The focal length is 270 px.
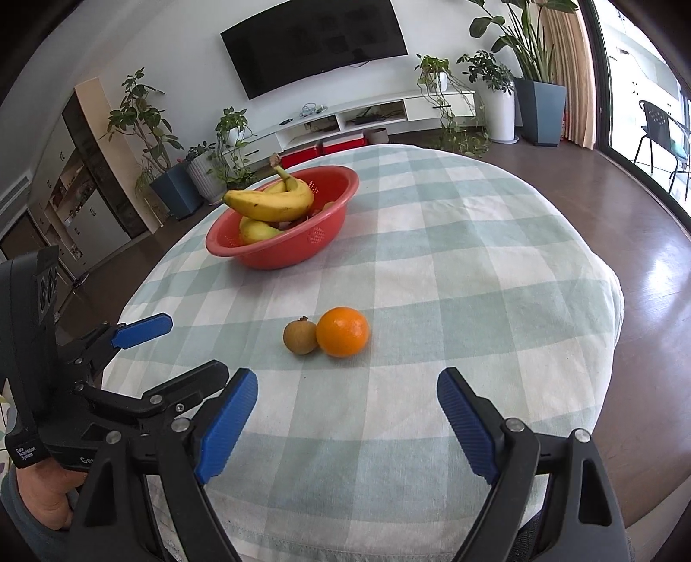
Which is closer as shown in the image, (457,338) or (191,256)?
(457,338)

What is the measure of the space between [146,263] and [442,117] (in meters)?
2.74

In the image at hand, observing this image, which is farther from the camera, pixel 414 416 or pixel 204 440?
pixel 414 416

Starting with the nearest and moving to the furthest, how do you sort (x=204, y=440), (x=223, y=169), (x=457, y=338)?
(x=204, y=440) < (x=457, y=338) < (x=223, y=169)

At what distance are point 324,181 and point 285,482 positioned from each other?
0.34 meters

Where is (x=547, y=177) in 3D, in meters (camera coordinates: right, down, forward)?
(1.189, -0.724, 1.100)

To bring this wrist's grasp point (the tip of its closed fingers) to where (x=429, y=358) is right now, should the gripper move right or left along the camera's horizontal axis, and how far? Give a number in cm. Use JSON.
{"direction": "right", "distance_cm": 5.7}

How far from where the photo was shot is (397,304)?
0.699 feet

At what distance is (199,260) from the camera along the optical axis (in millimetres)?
376

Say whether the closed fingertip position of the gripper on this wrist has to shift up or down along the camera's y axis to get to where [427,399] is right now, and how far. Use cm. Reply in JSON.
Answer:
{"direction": "down", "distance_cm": 2.7}

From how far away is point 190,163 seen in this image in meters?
1.80

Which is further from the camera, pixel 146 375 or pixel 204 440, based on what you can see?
pixel 146 375

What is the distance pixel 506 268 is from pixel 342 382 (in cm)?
16.7

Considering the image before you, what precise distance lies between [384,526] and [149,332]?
22.6 cm

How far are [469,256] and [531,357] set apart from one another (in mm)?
111

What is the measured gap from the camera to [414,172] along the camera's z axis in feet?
1.22

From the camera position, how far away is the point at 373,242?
27.4 centimetres

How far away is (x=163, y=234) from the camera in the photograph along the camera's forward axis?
7.358 feet

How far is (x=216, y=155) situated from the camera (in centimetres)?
183.6

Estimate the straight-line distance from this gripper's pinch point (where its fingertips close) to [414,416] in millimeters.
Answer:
58

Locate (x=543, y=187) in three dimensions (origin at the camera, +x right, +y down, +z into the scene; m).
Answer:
(1.076, -0.612, 1.049)

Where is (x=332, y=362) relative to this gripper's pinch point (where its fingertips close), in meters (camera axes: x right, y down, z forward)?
(-0.012, 0.010, 0.066)

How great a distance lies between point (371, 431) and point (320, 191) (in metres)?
0.31

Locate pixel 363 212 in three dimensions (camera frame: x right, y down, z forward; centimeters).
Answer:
(2.2, -11.1, 32.4)

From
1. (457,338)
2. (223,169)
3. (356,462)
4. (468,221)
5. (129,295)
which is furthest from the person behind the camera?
(223,169)

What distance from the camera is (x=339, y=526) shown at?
111mm

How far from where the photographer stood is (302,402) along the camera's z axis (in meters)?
0.18
